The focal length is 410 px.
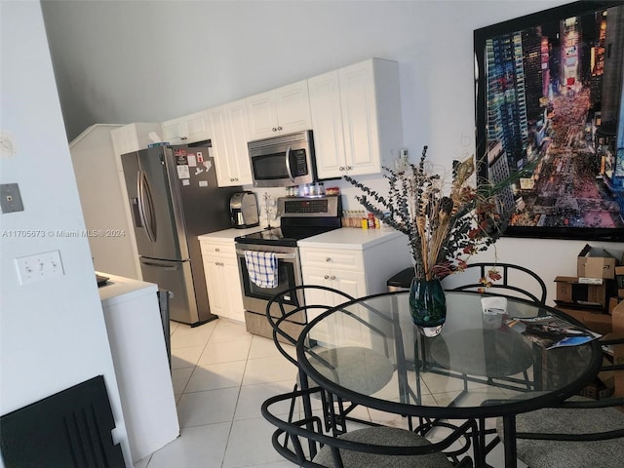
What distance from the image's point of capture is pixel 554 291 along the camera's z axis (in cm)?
274

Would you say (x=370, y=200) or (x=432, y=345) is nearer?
(x=432, y=345)

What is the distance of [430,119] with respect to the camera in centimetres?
311

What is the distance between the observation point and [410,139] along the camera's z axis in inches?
128

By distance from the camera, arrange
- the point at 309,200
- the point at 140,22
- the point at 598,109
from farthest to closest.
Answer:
1. the point at 140,22
2. the point at 309,200
3. the point at 598,109

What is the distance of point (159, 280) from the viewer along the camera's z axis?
14.6 ft

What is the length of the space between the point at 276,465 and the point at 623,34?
9.70ft

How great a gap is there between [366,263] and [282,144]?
137 cm

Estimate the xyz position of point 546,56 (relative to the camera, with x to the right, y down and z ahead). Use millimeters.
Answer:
(1433, -1088, 2488)

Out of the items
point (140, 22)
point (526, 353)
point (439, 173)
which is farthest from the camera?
point (140, 22)

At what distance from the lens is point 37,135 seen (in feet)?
5.61

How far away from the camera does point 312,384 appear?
8.07ft

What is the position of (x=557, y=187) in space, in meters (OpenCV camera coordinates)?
(1.56, -0.29, 2.59)

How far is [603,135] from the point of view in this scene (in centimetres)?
236

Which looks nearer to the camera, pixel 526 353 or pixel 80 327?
pixel 526 353

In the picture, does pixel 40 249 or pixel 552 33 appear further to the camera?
pixel 552 33

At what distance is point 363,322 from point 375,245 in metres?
1.17

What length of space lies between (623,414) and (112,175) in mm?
5091

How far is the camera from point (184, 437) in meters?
2.41

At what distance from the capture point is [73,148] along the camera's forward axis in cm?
457

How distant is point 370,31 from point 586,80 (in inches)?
64.4

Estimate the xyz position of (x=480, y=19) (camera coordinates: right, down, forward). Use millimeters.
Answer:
(1129, -1443, 2732)

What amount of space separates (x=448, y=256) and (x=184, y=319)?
343 centimetres
